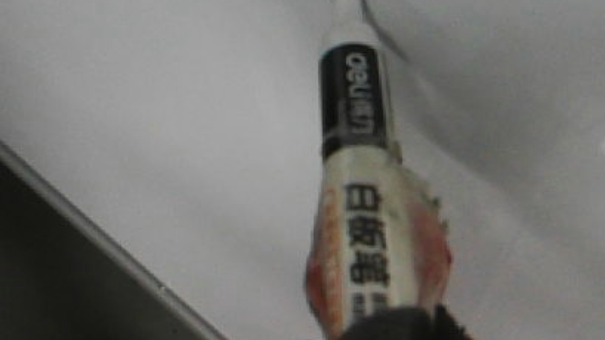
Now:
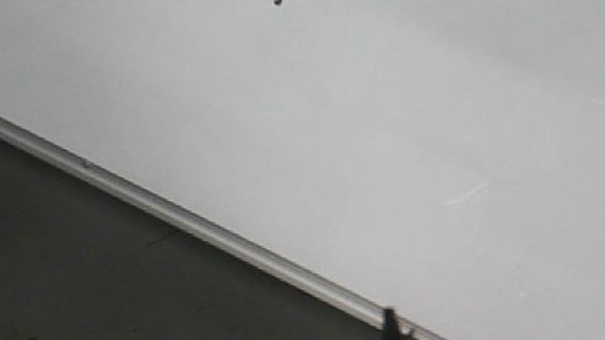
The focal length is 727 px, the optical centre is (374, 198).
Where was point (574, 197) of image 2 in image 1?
out of view
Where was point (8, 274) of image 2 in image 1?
hidden
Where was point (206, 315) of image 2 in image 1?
hidden
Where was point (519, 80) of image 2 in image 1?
out of view
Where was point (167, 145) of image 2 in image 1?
[245, 315]
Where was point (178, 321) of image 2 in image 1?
hidden
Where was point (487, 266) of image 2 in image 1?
out of view
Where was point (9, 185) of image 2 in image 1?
hidden
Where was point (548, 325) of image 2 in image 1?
out of view
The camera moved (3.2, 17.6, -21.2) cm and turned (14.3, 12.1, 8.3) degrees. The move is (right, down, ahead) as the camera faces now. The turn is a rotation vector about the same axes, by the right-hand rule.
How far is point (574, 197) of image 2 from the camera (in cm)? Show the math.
Same point in image 1: out of view, so can't triangulate
Depth by eye ~ 40.0 cm
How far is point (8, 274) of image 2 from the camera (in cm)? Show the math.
Same point in image 1: hidden, so can't triangulate
Depth by eye ~ 123.8 cm
